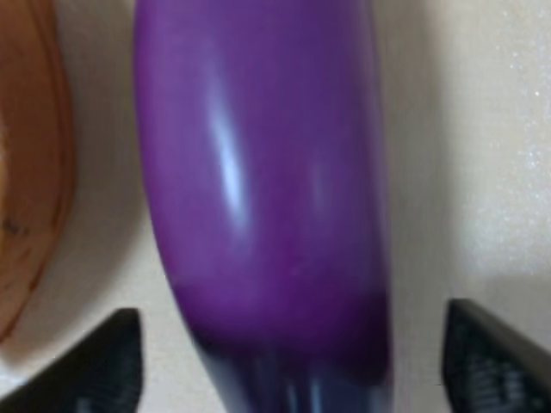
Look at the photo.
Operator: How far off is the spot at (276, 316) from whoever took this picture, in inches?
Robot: 3.6 inches.
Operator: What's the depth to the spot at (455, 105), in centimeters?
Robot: 13.1 centimeters.
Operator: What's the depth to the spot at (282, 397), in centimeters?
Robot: 9.6 centimeters.
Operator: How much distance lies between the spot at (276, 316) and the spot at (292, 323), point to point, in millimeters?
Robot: 3 millimeters.
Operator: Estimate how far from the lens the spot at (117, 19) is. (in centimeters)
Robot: 13.3 centimeters.
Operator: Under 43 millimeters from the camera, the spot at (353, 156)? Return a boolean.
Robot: False
